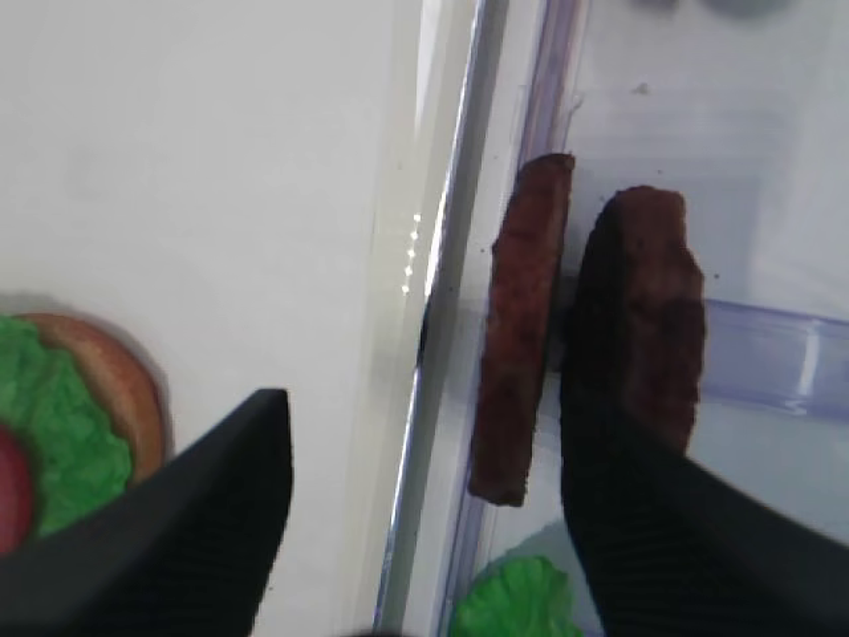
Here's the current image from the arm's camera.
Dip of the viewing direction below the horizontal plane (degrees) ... 81
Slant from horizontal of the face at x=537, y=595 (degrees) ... 64
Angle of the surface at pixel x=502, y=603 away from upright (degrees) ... 67
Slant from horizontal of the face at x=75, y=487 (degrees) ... 3
